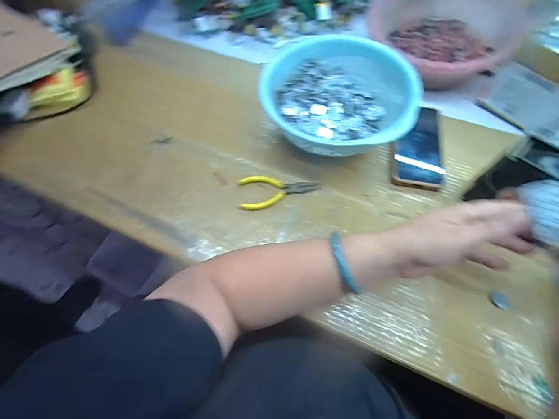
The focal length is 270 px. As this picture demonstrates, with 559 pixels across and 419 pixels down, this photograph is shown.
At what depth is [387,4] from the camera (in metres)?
0.590

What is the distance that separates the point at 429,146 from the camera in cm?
43.8

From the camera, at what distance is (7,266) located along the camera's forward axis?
1.150 meters

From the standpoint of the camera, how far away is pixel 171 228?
1.317ft

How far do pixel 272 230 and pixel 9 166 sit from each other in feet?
1.522

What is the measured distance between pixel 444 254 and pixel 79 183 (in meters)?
0.521

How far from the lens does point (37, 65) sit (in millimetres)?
478

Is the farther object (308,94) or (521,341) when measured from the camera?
(308,94)

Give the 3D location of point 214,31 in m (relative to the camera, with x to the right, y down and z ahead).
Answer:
(-0.145, -0.397, 0.602)

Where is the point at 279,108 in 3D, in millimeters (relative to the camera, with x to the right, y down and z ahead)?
(0, -159, 428)

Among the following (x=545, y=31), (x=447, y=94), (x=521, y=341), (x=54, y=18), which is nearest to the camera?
(x=521, y=341)

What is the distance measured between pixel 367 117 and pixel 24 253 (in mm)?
1503

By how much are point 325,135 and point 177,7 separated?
19.62 inches

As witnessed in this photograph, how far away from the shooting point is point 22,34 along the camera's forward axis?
53.1 cm

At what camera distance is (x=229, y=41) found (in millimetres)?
604

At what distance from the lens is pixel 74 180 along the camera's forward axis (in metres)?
0.444

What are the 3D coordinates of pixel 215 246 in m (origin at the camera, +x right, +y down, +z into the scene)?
(-0.090, 0.053, 0.381)

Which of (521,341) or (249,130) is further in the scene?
(249,130)

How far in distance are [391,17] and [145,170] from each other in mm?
603

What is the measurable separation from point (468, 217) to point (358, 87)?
0.305 metres

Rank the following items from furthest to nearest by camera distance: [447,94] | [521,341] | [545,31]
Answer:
[447,94] → [545,31] → [521,341]

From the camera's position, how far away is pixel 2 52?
50.0 centimetres
